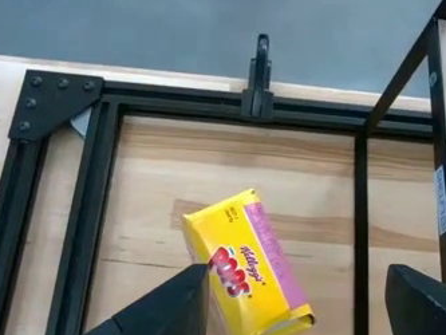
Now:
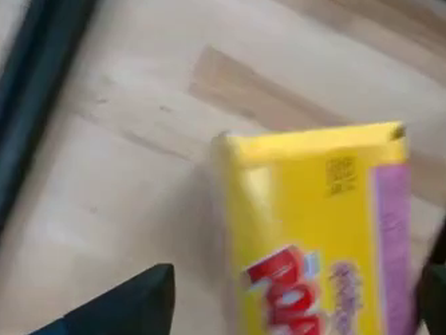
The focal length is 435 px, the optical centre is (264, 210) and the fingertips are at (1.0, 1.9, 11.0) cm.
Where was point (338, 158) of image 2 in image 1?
[228, 208]
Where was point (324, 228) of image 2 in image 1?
[231, 235]
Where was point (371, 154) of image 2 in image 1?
[241, 202]
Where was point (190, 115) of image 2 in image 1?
[175, 241]
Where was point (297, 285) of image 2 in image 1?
[228, 262]
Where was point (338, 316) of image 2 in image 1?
[249, 268]
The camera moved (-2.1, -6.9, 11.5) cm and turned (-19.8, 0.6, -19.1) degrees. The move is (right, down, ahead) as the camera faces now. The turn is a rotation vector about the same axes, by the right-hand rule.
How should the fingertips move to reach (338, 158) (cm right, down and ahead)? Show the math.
In image 1: (228, 208)
Lens distortion: small
Corrected for the turn = (228, 208) rotated by (19.8, -0.6, 19.1) degrees = (250, 40)
Shift in y = 40 - 158 = -118 px
Pixels from centre = 40 - 210 = -170 px
Depth = (focal length * move down - pixels from centre * move ahead) / shift = (435 * (-6.9) - (-170) * 11.5) / (-118) = (-3001.5 - (-1955)) / (-118) = -1046.5 / (-118) = 8.9 cm
Right of the camera = (x - centre x) * depth / focal length = (338 - 264) * 8.9 / 435 = 1.5 cm
Down from the camera = (y - centre y) * depth / focal length = (158 - 210) * 8.9 / 435 = -1.1 cm
Offset = (right, down, depth) - fingertips = (1.5, -1.1, 8.9) - (1.0, 1.9, 11.0) = (0.5, -3.0, -2.1) cm
Between the fingers? no
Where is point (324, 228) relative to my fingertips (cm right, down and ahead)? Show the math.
In image 1: (231, 235)
Lens distortion: small
Corrected for the turn = (231, 235) rotated by (19.8, -0.6, 19.1) degrees = (244, 70)
Shift in y = 70 - 228 = -158 px
Pixels from centre = 70 - 210 = -140 px
Depth = (focal length * move down - pixels from centre * move ahead) / shift = (435 * (-6.9) - (-140) * 11.5) / (-158) = (-3001.5 - (-1610)) / (-158) = -1391.5 / (-158) = 8.8 cm
Right of the camera = (x - centre x) * depth / focal length = (324 - 264) * 8.8 / 435 = 1.2 cm
Down from the camera = (y - centre y) * depth / focal length = (228 - 210) * 8.8 / 435 = 0.4 cm
Offset = (right, down, depth) - fingertips = (1.2, 0.4, 8.8) - (1.0, 1.9, 11.0) = (0.2, -1.5, -2.2) cm
Between the fingers? no
